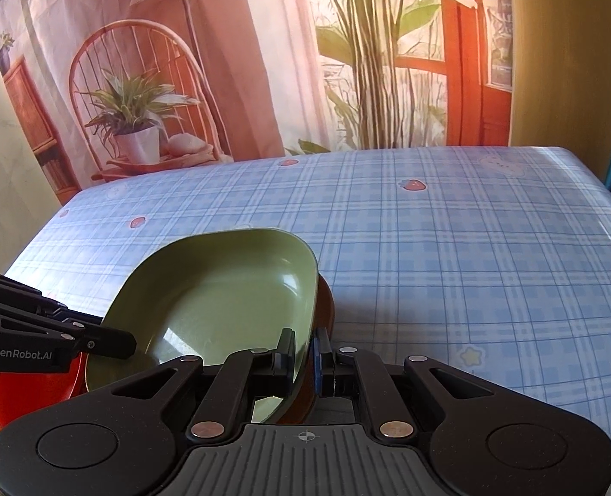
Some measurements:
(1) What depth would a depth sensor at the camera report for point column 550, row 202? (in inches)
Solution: 10 inches
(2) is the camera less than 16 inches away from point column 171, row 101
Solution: No
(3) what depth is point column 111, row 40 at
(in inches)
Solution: 18 inches
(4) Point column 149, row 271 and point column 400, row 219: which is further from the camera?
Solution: Point column 400, row 219
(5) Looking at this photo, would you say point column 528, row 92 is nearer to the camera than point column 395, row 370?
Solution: No
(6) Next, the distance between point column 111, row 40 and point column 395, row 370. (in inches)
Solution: 28 inches
